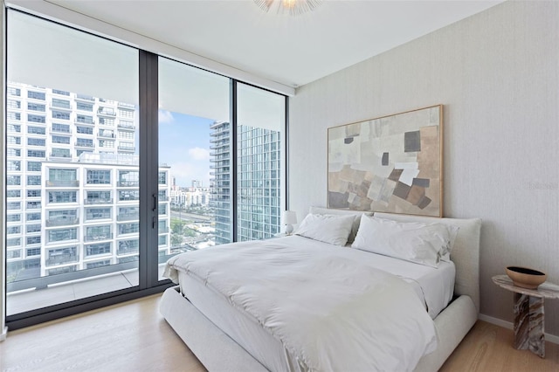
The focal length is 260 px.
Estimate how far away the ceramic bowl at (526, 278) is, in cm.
177.9
